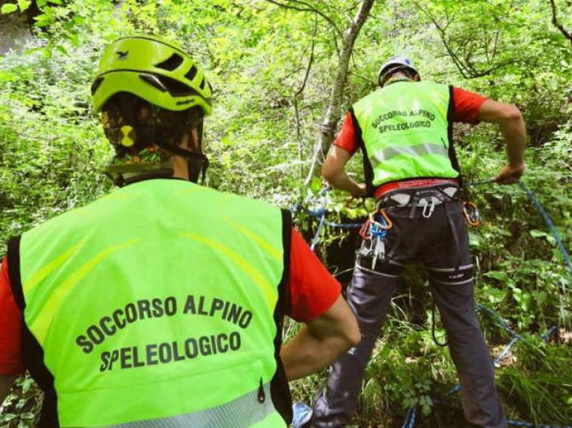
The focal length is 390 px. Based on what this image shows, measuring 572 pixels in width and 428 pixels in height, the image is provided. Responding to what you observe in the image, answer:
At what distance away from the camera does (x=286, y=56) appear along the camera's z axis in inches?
229

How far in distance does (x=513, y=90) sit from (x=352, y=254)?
4.07 meters

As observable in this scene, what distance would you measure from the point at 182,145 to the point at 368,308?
1.89 meters

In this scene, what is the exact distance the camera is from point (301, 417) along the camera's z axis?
109 inches

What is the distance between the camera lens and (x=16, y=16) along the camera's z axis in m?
14.8

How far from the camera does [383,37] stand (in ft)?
25.8

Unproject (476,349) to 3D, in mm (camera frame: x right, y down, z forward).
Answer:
(1283, 913, 2582)

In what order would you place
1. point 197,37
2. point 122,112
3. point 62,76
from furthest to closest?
point 62,76, point 197,37, point 122,112

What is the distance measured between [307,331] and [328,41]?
15.9ft

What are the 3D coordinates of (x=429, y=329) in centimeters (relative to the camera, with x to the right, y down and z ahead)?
(135, 108, 360)

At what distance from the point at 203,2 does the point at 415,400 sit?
5.07 meters

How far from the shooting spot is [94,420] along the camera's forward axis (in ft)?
2.88

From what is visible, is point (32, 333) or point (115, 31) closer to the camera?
point (32, 333)

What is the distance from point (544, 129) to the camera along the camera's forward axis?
733cm

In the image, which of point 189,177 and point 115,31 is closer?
point 189,177

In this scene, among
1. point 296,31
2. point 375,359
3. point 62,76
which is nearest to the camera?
point 375,359

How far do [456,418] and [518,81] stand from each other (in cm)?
539

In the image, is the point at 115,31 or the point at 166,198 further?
the point at 115,31

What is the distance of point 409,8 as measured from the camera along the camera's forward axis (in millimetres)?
7651

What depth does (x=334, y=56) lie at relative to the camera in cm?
691

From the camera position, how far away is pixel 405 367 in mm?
3118

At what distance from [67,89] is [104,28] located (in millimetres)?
3716

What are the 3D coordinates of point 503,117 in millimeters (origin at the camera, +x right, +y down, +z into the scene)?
(1542, -685, 2725)
